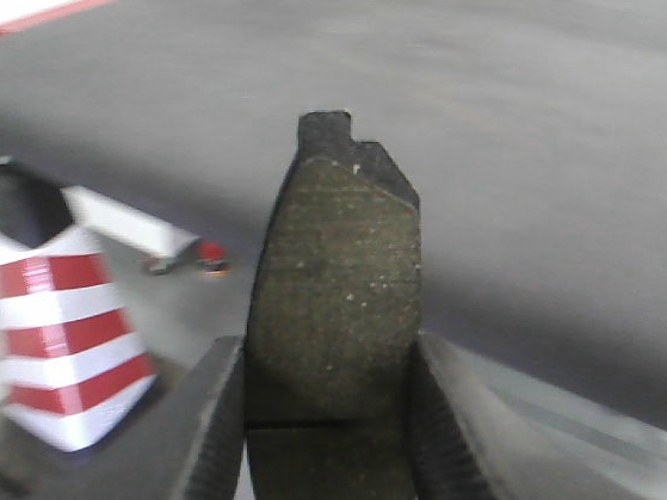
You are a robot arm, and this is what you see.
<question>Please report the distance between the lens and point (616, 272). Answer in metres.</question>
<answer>approx. 0.508 metres</answer>
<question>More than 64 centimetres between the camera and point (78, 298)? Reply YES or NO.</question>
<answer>YES</answer>
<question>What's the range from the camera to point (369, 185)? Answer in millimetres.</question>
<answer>approx. 118 millimetres</answer>
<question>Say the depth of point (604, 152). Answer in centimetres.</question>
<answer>approx. 66.7 centimetres</answer>
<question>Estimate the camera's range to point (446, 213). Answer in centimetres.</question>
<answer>approx. 56.8 centimetres</answer>
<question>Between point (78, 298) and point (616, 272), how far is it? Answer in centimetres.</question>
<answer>approx. 84.3 centimetres</answer>
